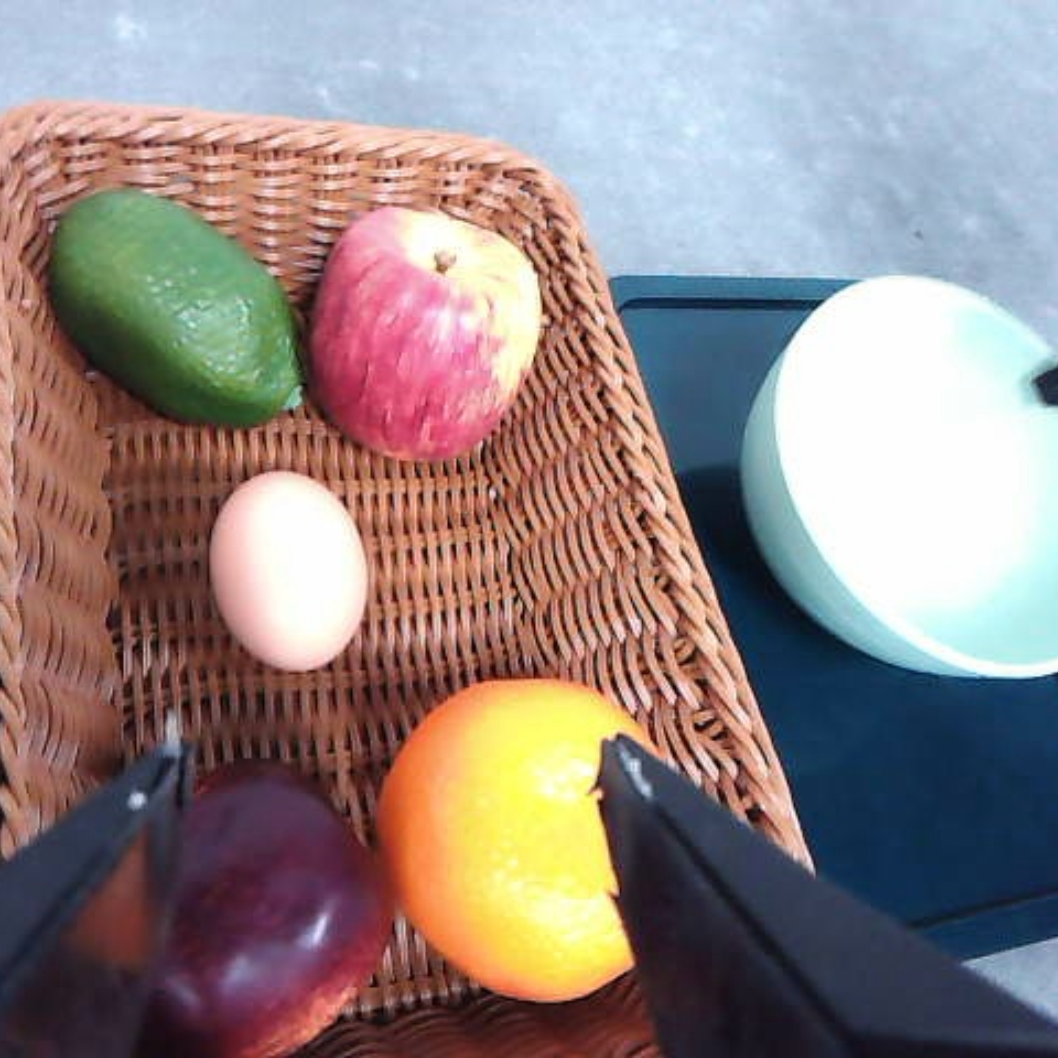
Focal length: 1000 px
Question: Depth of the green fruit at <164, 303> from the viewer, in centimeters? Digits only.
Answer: 28

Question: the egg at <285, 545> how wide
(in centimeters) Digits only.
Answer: 4

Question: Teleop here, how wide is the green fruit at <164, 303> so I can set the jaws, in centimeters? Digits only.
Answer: 5

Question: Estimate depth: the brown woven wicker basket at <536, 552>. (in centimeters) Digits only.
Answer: 33

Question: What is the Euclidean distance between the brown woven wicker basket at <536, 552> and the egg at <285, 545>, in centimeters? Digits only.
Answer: 9

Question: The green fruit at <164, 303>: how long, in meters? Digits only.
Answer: 0.08

